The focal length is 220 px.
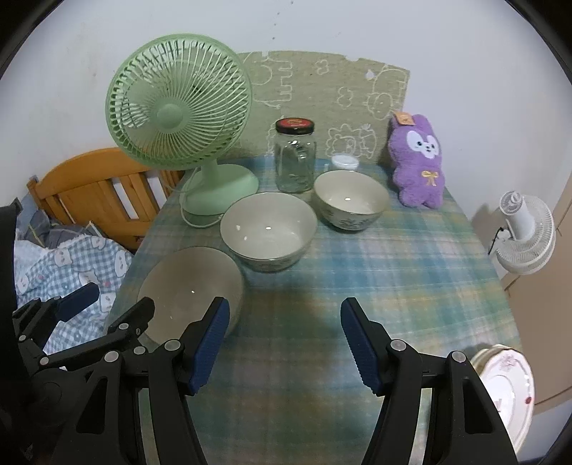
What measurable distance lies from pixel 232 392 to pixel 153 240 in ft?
0.96

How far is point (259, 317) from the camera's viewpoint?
0.26 metres

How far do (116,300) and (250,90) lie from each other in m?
0.37

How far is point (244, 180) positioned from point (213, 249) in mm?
236

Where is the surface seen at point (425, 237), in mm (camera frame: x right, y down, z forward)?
(264, -14, 351)

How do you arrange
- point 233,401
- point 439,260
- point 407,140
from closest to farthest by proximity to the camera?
point 233,401
point 439,260
point 407,140

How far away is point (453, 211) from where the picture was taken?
0.41m

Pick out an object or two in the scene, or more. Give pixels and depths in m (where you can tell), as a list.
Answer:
- table (410, 271): 0.303 m
- stacked plates (507, 387)

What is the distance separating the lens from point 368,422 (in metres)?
0.17

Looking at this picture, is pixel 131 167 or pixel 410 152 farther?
pixel 131 167

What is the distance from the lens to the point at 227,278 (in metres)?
0.23

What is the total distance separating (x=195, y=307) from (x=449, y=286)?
377mm

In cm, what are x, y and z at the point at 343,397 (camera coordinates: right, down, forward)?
(6.5, 16.8, 19.4)

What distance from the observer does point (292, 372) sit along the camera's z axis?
0.22m

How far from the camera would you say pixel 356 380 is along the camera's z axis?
0.21 meters

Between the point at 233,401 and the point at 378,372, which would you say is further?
the point at 233,401

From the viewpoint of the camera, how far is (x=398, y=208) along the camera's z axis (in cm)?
40.4

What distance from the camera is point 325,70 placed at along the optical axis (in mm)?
346
